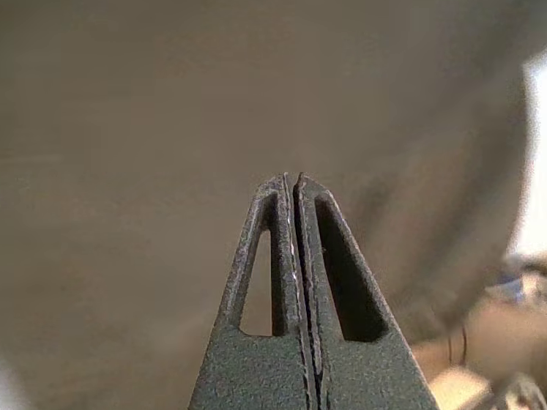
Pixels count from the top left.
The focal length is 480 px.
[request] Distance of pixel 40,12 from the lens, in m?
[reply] Approximately 0.171 meters.
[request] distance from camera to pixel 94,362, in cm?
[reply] Approximately 24.6 centimeters.
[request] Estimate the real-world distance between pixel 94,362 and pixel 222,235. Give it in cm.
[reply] Approximately 9.9 centimeters.
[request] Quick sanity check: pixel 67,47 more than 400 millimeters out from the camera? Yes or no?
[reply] No.
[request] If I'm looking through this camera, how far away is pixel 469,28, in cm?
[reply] Approximately 36.6 centimeters.
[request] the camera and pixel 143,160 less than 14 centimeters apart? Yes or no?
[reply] No.
